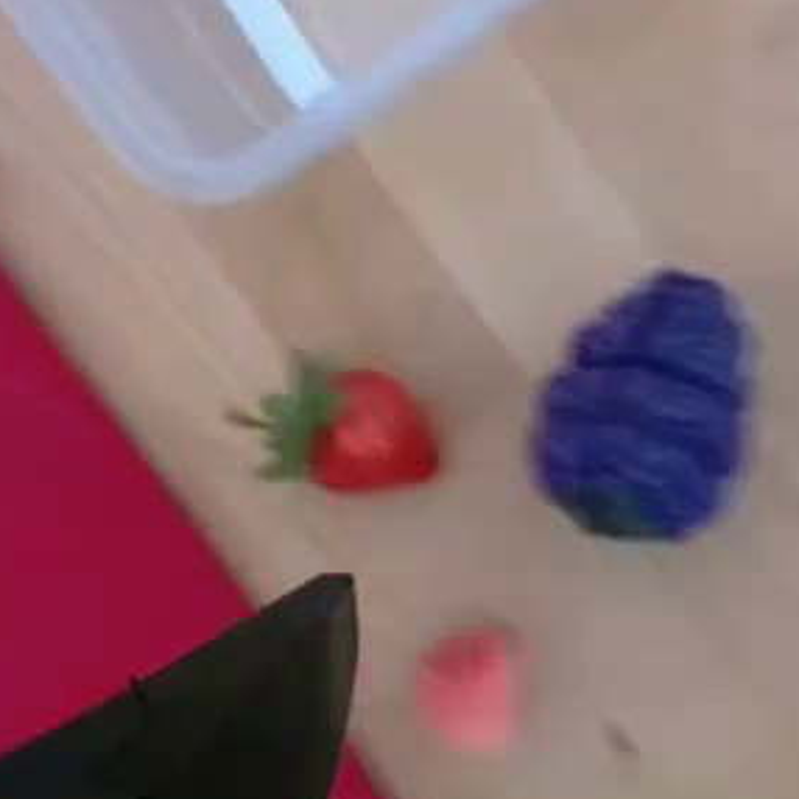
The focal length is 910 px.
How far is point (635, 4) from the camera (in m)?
0.219
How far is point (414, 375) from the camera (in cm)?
23.6
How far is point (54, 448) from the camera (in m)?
0.247
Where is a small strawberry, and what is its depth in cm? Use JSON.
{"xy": [347, 431], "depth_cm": 21.2}
